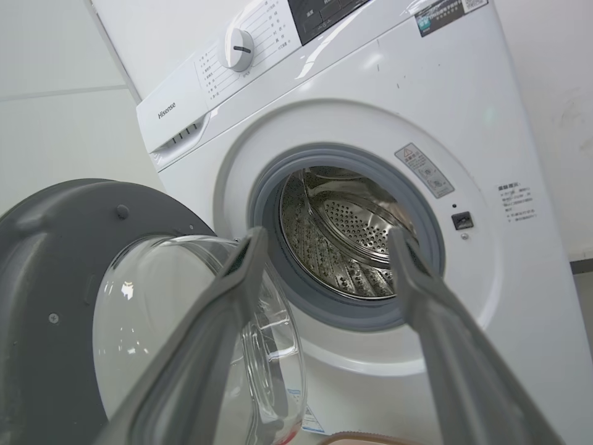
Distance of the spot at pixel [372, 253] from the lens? About 85.0 centimeters
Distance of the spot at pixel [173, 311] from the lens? About 33.1 centimeters
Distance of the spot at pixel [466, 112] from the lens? About 31.0 centimeters
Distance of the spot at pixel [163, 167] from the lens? About 58.3 centimeters
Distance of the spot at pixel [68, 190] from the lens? About 30.8 centimeters
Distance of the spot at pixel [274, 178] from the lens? About 49.5 centimeters
